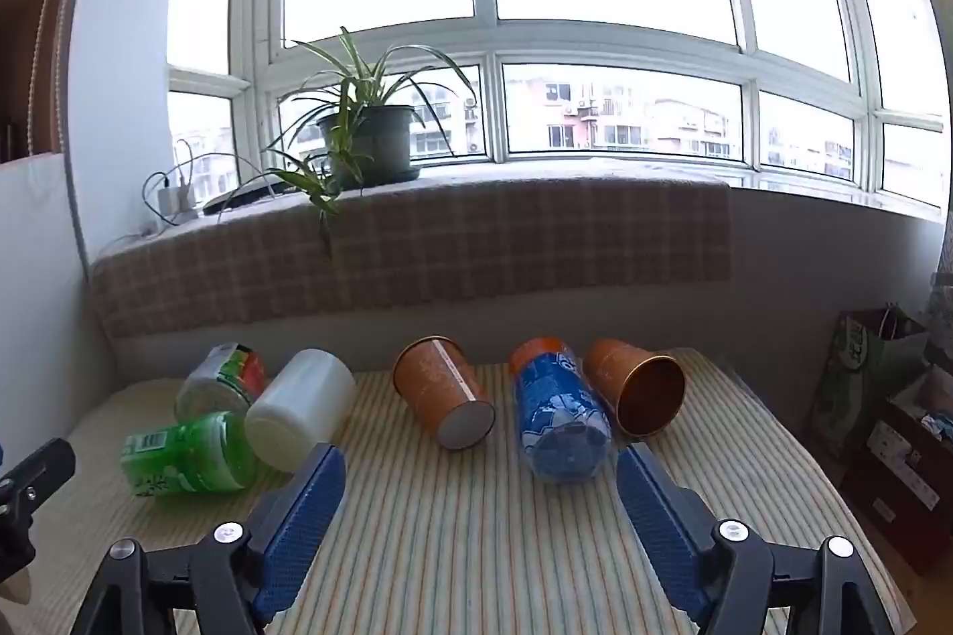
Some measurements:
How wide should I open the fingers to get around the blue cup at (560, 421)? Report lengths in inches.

About 2.6 in, judging by the image.

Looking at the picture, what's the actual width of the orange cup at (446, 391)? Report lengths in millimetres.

roughly 59 mm

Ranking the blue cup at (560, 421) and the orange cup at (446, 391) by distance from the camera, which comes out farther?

Farther: the orange cup

